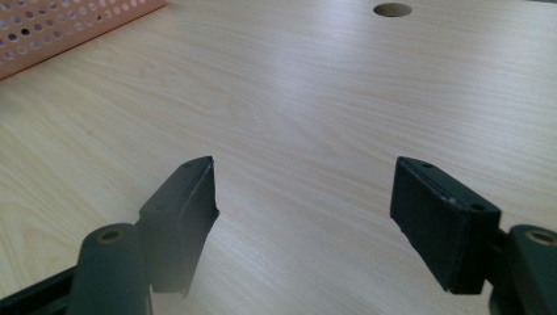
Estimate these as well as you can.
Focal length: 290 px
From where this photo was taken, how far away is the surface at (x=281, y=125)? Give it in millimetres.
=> 246 mm.
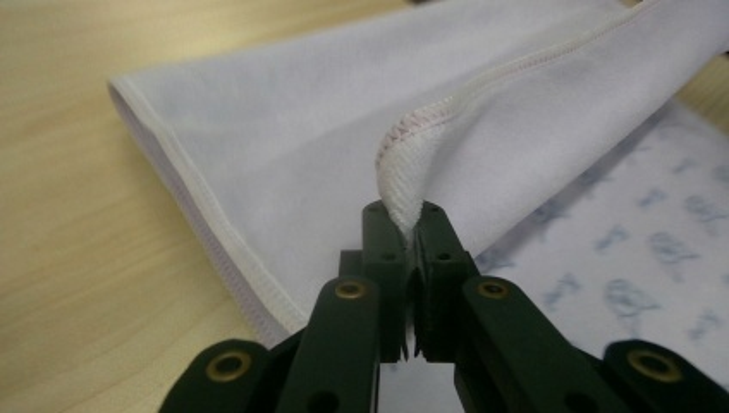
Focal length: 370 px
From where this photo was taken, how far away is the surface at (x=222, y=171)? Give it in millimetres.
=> 168 mm.
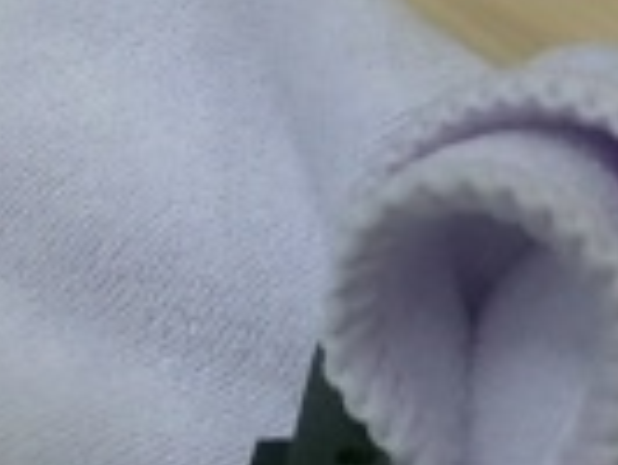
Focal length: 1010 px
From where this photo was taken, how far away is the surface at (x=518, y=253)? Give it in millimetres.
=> 88 mm.
